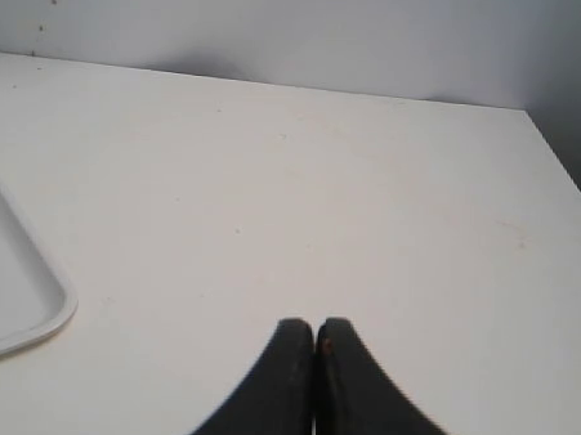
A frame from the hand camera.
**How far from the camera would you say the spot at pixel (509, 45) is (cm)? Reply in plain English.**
The spot at pixel (509, 45) lies at roughly 67.9 cm from the camera.

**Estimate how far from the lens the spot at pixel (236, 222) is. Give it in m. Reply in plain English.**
The distance between the lens and the spot at pixel (236, 222) is 0.474 m.

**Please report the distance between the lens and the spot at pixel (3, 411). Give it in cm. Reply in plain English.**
In camera coordinates, the spot at pixel (3, 411) has a depth of 31.4 cm.

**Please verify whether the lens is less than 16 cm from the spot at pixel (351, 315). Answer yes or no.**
No

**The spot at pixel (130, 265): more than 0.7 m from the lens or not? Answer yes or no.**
No

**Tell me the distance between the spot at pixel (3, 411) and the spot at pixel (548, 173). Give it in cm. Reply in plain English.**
The distance separating the spot at pixel (3, 411) and the spot at pixel (548, 173) is roughly 49.8 cm.

